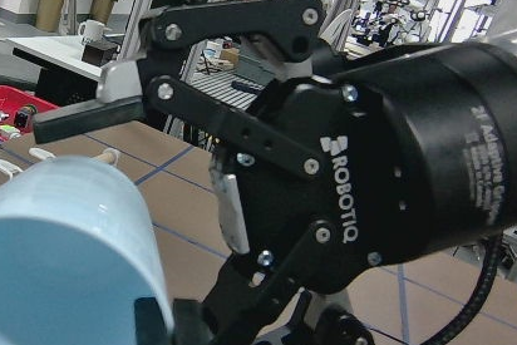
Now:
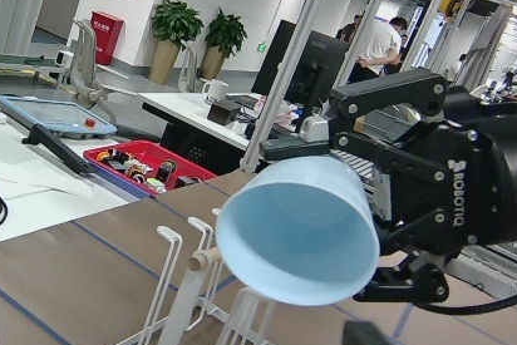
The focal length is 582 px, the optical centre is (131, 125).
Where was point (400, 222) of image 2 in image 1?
moved
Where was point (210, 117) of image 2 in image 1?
[84, 58]
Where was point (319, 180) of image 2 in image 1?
moved
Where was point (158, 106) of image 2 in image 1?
[29, 50]
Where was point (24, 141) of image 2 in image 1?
out of view
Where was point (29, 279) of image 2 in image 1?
out of view
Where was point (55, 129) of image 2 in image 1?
out of view
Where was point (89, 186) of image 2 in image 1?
out of view
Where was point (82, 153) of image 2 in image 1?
out of view
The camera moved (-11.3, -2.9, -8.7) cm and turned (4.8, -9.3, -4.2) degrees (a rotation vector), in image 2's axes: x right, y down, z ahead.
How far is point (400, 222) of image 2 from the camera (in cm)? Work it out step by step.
In image 1: it moved, so can't triangulate
Estimated depth ≈ 36.1 cm
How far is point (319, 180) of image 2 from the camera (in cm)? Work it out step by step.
In image 1: it moved, so can't triangulate
Estimated depth ≈ 30.0 cm
